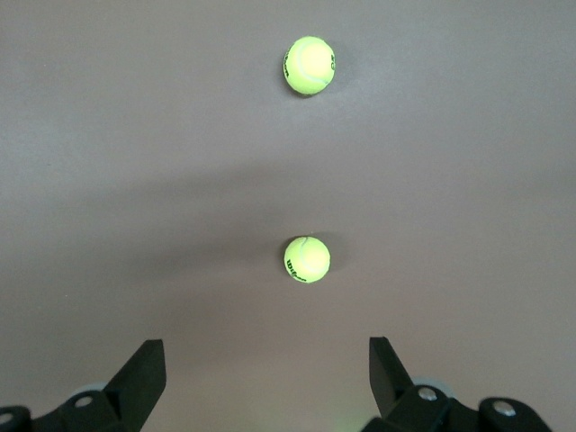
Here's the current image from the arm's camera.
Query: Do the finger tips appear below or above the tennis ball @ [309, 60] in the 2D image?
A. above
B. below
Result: B
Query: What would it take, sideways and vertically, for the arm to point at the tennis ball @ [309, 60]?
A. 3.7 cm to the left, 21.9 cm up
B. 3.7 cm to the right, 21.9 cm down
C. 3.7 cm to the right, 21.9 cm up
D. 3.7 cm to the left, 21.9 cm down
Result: C
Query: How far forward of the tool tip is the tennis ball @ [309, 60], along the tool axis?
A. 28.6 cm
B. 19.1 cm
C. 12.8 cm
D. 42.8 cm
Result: A
